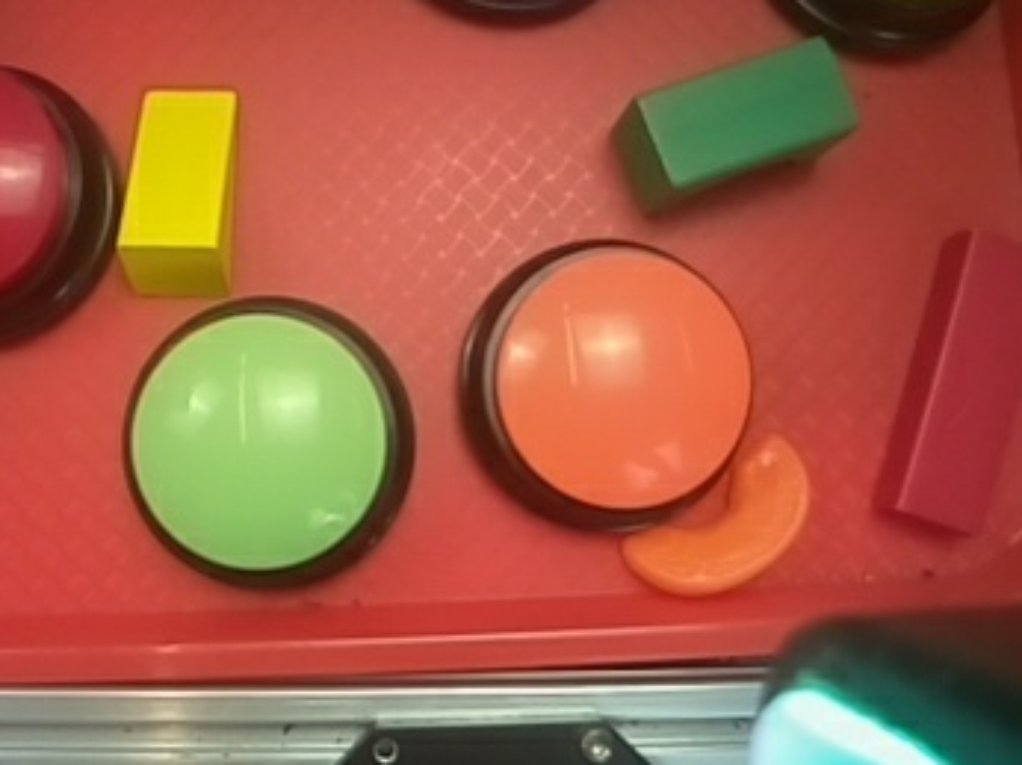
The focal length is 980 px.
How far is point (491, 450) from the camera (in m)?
0.282
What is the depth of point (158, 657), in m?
0.283
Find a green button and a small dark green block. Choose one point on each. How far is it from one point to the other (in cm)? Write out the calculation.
Green button: pixel (264, 441), depth ≈ 26.7 cm
Small dark green block: pixel (739, 119), depth ≈ 27.5 cm
Gap across the image ≈ 16.2 cm
Depth gap = 27.5 − 26.7 = 0.8 cm
Straight-line distance = √(gap across the image² + depth gap²) = √(16.2² + 0.8²) = 16.2 cm
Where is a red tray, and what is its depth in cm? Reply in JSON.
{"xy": [361, 595], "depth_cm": 29.5}
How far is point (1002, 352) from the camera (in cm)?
28.9
